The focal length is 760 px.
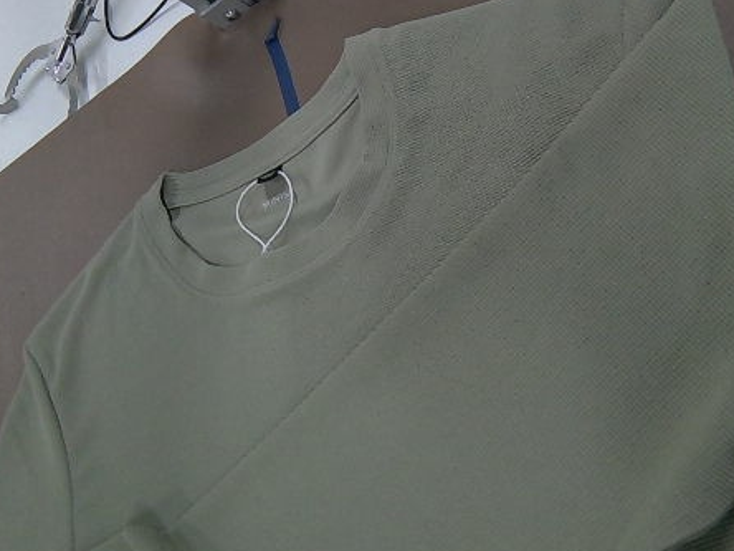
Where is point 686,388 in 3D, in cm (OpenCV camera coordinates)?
(13.5, 4.7, 32.2)

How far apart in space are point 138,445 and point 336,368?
161 mm

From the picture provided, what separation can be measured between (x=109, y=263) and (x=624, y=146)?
0.36 metres

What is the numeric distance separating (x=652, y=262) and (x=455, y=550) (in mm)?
163

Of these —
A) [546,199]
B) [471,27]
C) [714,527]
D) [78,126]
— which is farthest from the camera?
[78,126]

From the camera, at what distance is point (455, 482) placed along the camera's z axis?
1.228 ft

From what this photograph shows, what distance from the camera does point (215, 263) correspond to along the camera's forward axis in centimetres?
48.8

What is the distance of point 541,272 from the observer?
36.6 centimetres

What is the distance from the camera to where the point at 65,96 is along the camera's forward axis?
0.78 meters

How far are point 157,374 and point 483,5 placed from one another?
0.993 ft

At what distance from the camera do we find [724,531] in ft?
1.02

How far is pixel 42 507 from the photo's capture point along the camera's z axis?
541 millimetres

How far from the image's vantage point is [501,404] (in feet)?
1.21

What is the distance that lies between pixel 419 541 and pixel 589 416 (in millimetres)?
106

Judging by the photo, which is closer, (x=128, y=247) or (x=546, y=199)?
(x=546, y=199)

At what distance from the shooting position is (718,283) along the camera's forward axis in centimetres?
32.0

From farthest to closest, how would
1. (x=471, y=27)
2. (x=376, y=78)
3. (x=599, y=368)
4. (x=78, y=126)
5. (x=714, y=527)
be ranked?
(x=78, y=126) > (x=376, y=78) > (x=471, y=27) > (x=599, y=368) > (x=714, y=527)

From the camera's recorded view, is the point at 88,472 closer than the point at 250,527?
No

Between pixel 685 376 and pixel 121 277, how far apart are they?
0.37 meters

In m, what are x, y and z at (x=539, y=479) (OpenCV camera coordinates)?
(0.079, 0.092, 0.352)

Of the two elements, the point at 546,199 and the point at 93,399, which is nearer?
the point at 546,199

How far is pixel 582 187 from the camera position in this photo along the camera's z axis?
14.17 inches

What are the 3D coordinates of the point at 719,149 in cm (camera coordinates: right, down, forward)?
(15.3, -5.4, 32.5)
